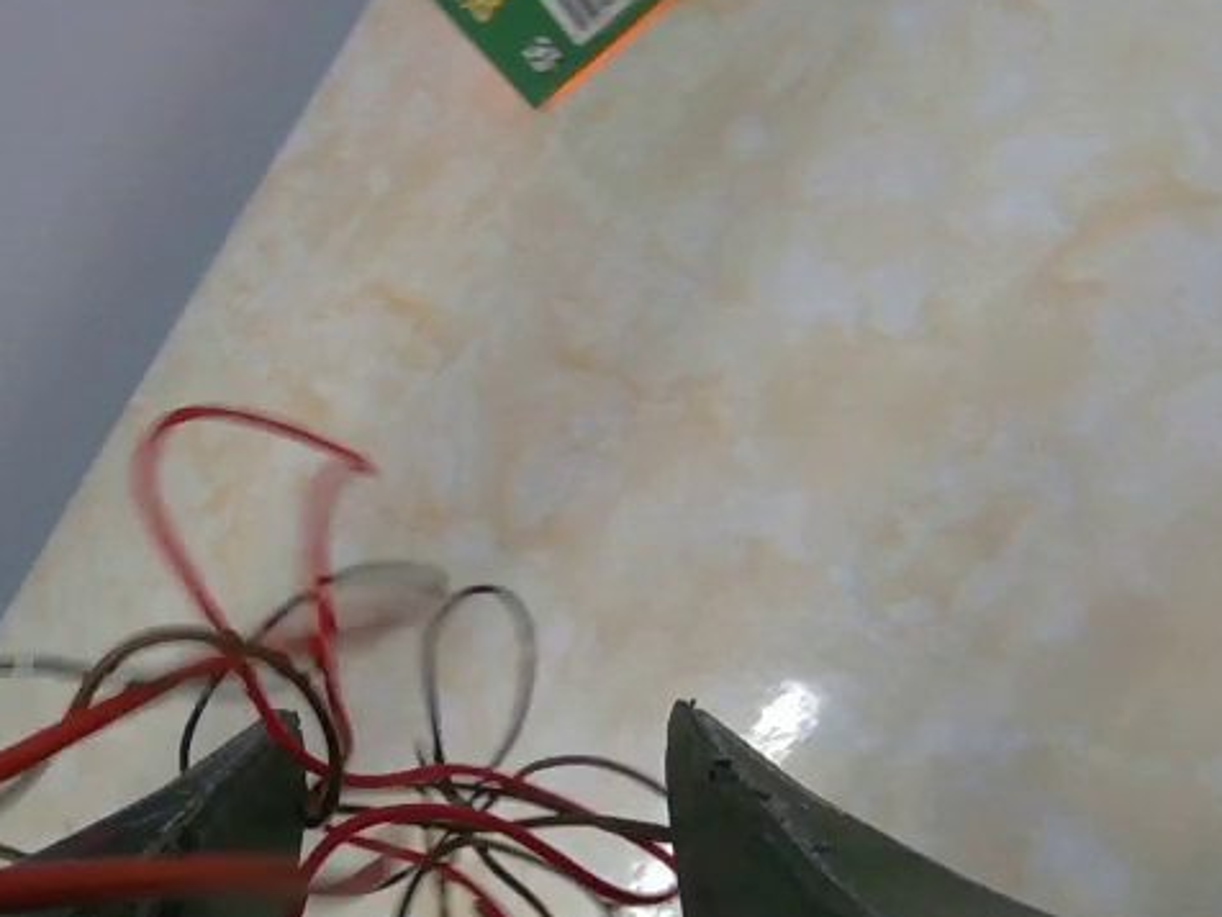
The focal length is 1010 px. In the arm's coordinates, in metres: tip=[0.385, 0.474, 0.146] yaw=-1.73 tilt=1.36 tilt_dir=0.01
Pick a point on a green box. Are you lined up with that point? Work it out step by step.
Green box: pixel (545, 21)
Spot straight below the gripper: (795, 851)
Error right in the picture ≈ -0.038 m
Error up in the picture ≈ 0.274 m
Picture right, in the arm's axes = (cos(yaw), sin(yaw)) = (cos(-1.73), sin(-1.73)) = (-0.159, -0.987)
Picture up, in the arm's axes = (-sin(yaw), cos(yaw)) = (0.987, -0.159)
Move = error right * picture right + error up * picture up = -0.038 * (-0.159, -0.987) + 0.274 * (0.987, -0.159) = (0.276, -0.006) m
Goal = tip + move = (0.385, 0.474) + (0.276, -0.006) = (0.661, 0.468) m
Distance to move = sqrt(0.276^2 + (-0.006)^2) = 0.276 m
Lined up (within 0.02 m)? 0.276 >= 0.02, so no
